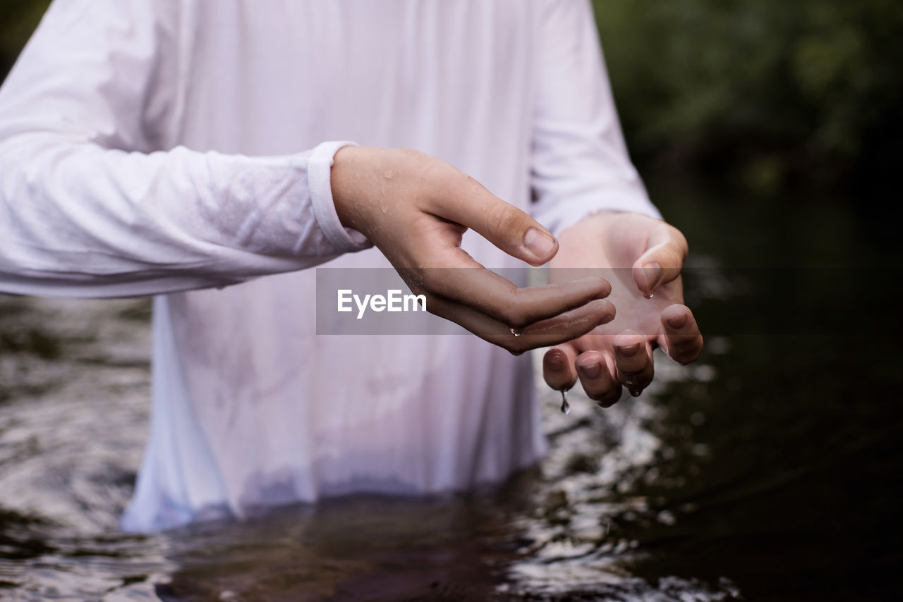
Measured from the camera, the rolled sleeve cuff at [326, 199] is 814 mm away.
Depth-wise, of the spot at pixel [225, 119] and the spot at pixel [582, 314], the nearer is the spot at pixel [582, 314].
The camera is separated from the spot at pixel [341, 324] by 1105 mm.
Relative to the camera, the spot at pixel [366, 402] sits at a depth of 1123 mm.
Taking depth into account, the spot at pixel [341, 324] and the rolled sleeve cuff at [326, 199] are 304 mm apart.
